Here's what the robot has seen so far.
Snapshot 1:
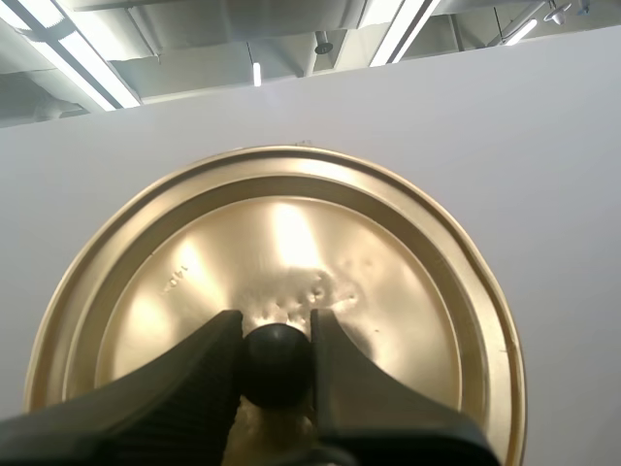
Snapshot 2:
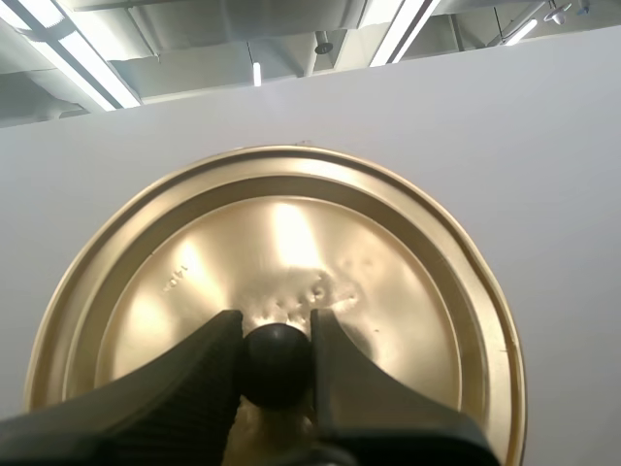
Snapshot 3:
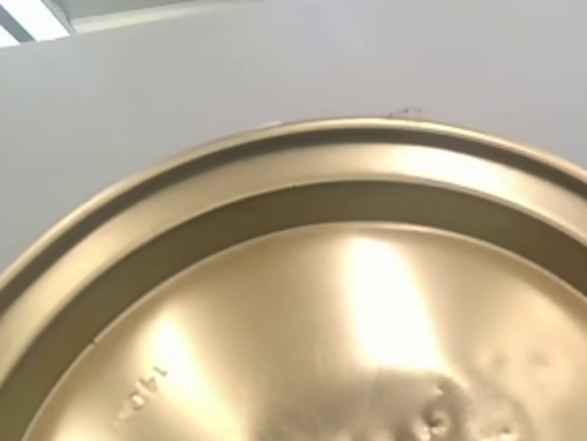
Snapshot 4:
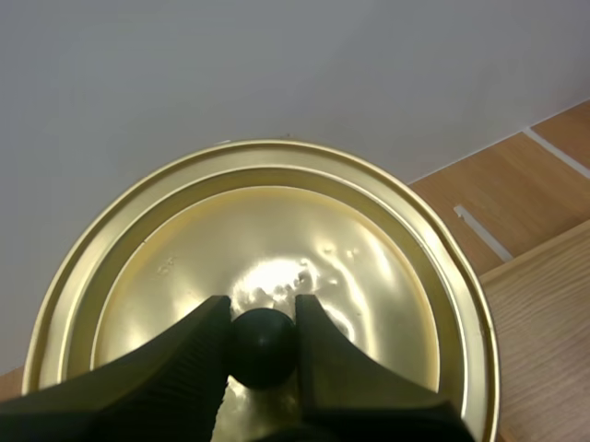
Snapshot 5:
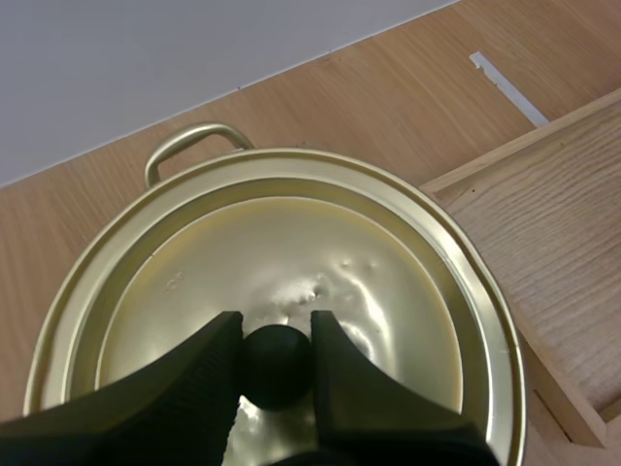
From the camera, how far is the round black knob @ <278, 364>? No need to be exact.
0.1 metres
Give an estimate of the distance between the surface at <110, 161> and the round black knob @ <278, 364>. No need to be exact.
0.2 metres
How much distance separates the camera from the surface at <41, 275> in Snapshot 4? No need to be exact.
0.3 metres
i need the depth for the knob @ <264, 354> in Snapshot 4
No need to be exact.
0.1 metres
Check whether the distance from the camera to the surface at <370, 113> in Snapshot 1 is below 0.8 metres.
Yes
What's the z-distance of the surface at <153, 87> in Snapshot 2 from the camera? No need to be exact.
2.8 metres
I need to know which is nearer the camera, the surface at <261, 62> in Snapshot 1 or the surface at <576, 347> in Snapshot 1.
The surface at <576, 347> in Snapshot 1
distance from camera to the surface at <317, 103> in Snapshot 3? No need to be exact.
0.4 metres
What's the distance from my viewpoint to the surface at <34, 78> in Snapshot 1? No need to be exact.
2.5 metres
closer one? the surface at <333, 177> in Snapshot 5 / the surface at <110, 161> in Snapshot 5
The surface at <333, 177> in Snapshot 5
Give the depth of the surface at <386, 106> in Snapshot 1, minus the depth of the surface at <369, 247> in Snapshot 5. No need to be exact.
0.2 metres
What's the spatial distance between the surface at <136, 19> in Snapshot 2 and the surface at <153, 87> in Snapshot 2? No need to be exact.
0.6 metres
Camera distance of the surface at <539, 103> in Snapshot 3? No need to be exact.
0.4 metres
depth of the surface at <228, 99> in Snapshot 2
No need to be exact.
0.4 metres
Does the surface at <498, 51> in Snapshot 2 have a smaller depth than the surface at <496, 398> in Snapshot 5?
No
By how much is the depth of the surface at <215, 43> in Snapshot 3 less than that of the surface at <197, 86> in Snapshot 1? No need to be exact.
2.5 metres
